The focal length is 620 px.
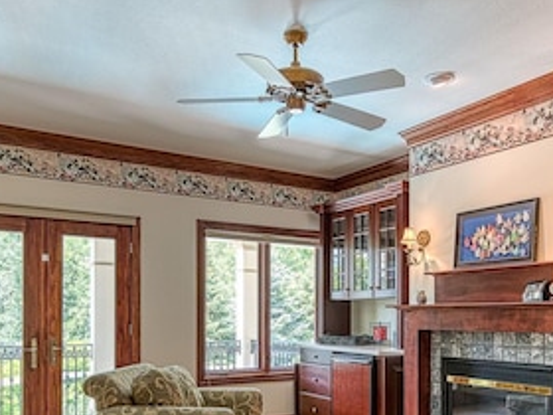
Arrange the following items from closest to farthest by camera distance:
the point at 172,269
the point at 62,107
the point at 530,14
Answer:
the point at 530,14
the point at 62,107
the point at 172,269

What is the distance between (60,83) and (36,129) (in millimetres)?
1215

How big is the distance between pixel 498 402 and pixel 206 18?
122 inches

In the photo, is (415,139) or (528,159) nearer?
(528,159)

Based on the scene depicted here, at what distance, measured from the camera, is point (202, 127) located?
522 centimetres

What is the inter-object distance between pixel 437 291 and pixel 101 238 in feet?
9.80

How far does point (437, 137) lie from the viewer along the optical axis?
4909 mm

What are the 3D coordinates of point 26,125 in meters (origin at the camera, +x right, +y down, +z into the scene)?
(-2.00, -0.62, 5.33)

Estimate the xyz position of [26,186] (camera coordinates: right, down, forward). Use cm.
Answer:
(-206, -13, 539)

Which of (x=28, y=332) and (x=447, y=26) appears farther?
(x=28, y=332)

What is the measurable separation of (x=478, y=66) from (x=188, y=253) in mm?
3271

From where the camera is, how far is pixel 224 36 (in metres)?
3.55

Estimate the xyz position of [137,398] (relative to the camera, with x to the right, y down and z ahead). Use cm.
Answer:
(-83, 115, 362)

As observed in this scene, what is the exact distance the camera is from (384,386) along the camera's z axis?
17.1ft

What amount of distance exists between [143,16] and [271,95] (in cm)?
74

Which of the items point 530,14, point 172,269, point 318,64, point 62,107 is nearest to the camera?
point 530,14

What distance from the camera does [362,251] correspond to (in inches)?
244

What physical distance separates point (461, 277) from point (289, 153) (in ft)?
7.23

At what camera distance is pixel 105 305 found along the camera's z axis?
5.56 m

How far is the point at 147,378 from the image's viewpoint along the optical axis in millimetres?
3716

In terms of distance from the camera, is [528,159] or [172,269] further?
[172,269]

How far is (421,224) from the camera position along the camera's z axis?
16.3 feet

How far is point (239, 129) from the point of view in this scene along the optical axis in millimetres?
5248
